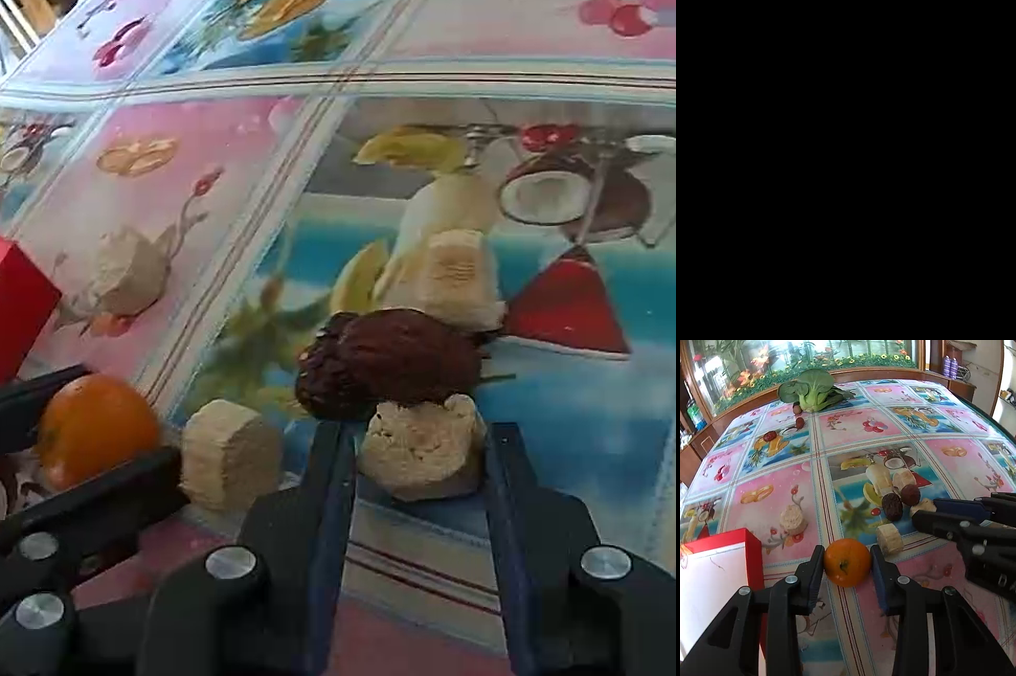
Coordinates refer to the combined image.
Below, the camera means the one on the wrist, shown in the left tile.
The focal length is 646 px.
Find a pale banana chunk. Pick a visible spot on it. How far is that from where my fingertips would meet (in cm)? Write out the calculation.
Where the fingertips would meet: at (423, 451), depth ≈ 12.9 cm
Pale banana chunk: at (423, 448), depth ≈ 12.2 cm
Forward = object depth - fingertip depth = 12.2 - 12.9 = -0.7 cm
Right of the fingertips ≈ 0.0 cm
Down from the fingertips ≈ -0.3 cm
Distance = √(forward² + right² + down²) = √((-0.7)² + 0.0² + (-0.3)²) = 0.8 cm
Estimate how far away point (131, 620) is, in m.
0.07
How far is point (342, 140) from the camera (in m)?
0.21
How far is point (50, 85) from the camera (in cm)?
33.1
